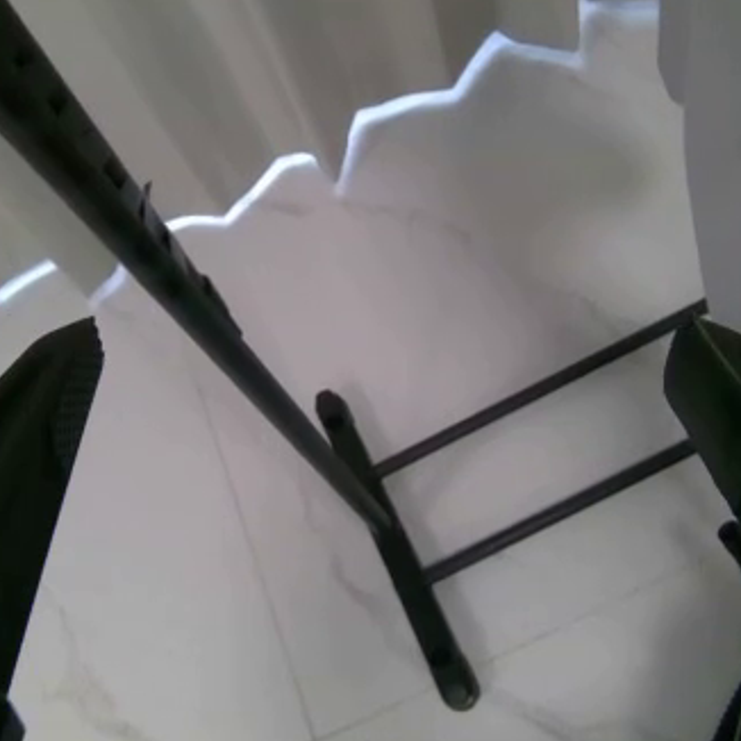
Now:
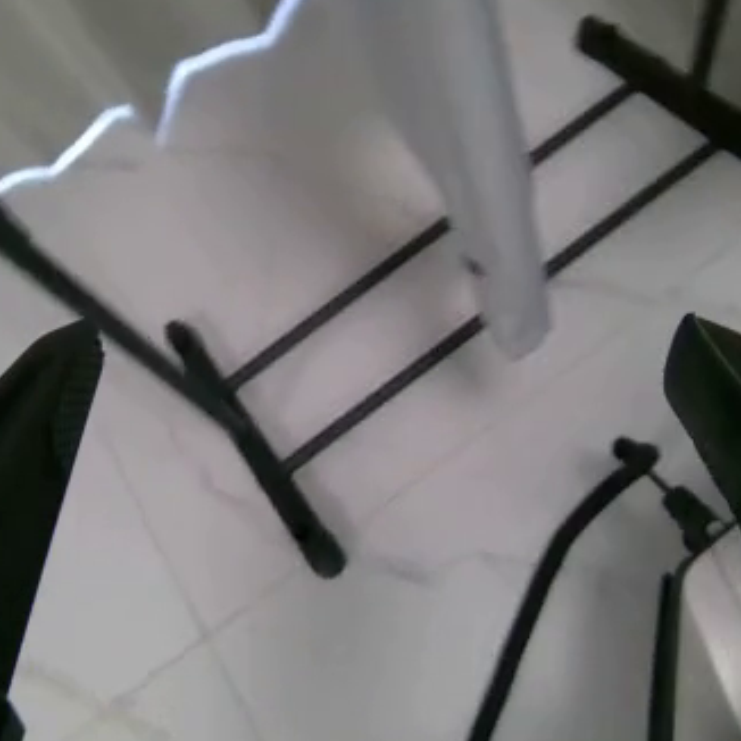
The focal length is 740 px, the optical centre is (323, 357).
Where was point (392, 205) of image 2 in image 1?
[580, 305]
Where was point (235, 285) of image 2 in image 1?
[396, 360]
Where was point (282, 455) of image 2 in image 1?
[426, 562]
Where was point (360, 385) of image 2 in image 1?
[520, 500]
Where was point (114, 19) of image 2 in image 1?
[316, 63]
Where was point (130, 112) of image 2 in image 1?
[311, 160]
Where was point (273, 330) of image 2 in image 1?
[432, 419]
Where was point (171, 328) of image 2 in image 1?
[322, 398]
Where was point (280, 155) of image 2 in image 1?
[462, 228]
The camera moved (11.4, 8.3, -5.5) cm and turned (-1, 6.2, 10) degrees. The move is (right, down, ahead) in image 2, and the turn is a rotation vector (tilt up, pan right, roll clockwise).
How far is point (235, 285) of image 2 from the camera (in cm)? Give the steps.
In image 1: (396, 360)
Lens distortion: small
With the camera's turn undone = (396, 360) rotated by (1, -6.2, -10) degrees = (314, 341)
Parallax in x = 314 - 235 = 79 px
Pixels from centre = 314 - 323 = -9 px
Depth = (focal length * move right - pixels from centre * move ahead) / parallax = (740 * 11.4 - (-9) * (-5.5)) / 79 = (8436 - 49.5) / 79 = 8386.5 / 79 = 106.2 cm
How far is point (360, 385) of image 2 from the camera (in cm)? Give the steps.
In image 1: (520, 500)
Lens distortion: small
With the camera's turn undone = (520, 500) rotated by (1, -6.2, -10) degrees = (456, 455)
Parallax in x = 456 - 360 = 96 px
Pixels from centre = 456 - 323 = 133 px
Depth = (focal length * move right - pixels from centre * move ahead) / parallax = (740 * 11.4 - 133 * (-5.5)) / 96 = (8436 - (-731.5)) / 96 = 9167.5 / 96 = 95.5 cm
